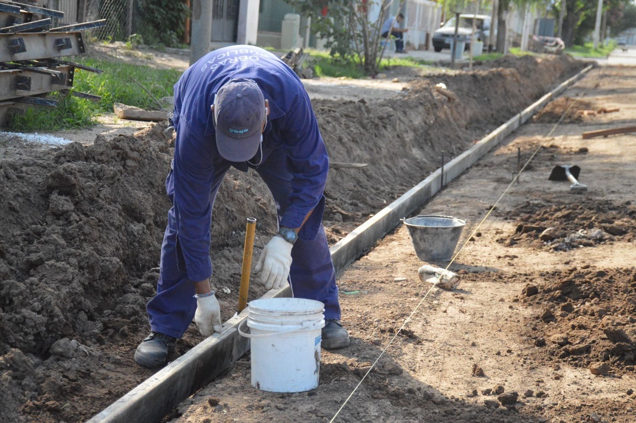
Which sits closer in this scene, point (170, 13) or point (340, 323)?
point (340, 323)

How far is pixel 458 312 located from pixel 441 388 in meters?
1.21

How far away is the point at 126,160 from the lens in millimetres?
5238

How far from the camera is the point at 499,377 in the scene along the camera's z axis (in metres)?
4.04

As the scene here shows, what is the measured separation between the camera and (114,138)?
17.6 feet

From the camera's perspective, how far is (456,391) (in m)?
3.86

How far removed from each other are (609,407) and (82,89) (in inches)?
261

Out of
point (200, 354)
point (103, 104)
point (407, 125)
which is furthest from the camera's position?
point (407, 125)

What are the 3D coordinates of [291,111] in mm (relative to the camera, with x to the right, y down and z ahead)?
(-134, -497, 3461)

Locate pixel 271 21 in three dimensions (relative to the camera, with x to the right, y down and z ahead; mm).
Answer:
(-1500, -6208, 22719)

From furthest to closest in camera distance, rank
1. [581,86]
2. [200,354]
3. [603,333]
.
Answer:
[581,86] > [603,333] > [200,354]

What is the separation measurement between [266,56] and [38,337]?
198cm

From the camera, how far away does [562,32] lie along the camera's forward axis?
233 ft

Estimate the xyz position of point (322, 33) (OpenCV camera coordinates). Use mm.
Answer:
(114, -4538, 17797)

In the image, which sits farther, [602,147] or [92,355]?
[602,147]

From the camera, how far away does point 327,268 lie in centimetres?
423

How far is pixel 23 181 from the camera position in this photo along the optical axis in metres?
4.66

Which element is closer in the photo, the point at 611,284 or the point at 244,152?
the point at 244,152

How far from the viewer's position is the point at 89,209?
470cm

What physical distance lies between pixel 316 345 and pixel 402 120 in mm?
7587

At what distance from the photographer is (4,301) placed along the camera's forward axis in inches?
153

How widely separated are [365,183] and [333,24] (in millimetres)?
10217

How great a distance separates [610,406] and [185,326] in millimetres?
2372
